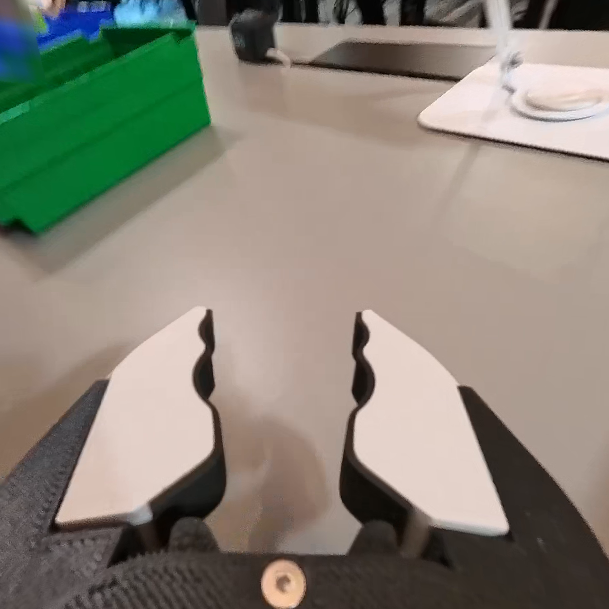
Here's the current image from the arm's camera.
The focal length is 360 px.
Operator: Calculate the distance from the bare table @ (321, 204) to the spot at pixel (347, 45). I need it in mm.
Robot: 433 millimeters.
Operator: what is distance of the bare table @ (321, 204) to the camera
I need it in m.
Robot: 0.342 meters.
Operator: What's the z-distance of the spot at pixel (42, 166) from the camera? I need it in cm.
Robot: 35.8 centimeters.
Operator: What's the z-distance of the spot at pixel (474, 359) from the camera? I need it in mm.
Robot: 214 millimeters.
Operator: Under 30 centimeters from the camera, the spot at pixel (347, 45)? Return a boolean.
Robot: False
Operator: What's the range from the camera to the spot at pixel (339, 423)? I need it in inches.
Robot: 7.8 inches.
